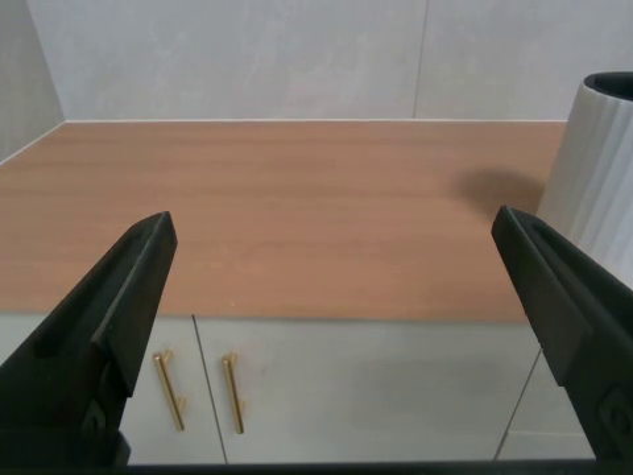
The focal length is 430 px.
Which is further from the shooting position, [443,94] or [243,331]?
[443,94]

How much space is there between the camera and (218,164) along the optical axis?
0.756m

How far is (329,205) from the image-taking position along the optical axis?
62.8cm

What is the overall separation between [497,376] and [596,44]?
73.0 centimetres

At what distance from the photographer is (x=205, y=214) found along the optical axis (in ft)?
1.999

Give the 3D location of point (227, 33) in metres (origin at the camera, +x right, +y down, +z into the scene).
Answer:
(-0.180, -0.412, 0.865)

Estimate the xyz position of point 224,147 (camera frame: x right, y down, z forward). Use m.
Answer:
(-0.177, -0.174, 0.828)

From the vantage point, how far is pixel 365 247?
1.773 feet

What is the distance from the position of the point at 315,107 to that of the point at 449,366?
25.17 inches

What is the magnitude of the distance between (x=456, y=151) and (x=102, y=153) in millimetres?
668

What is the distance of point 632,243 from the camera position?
16.78 inches

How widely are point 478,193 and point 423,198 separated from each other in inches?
3.40

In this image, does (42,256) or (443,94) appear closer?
(42,256)

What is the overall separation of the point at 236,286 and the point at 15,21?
72.8 centimetres

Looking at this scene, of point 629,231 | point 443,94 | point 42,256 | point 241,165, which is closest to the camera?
point 629,231

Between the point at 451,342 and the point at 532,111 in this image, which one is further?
the point at 532,111

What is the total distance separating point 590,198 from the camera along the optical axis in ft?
1.421

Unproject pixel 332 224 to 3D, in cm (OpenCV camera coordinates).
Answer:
(2.2, -1.7, 58.3)

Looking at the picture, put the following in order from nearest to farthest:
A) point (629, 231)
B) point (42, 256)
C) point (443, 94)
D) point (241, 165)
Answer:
point (629, 231)
point (42, 256)
point (241, 165)
point (443, 94)

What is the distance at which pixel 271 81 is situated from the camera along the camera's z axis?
0.918m

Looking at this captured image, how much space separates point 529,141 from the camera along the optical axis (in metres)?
0.848

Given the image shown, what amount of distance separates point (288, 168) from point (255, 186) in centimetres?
8.5

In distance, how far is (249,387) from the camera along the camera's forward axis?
21.53 inches
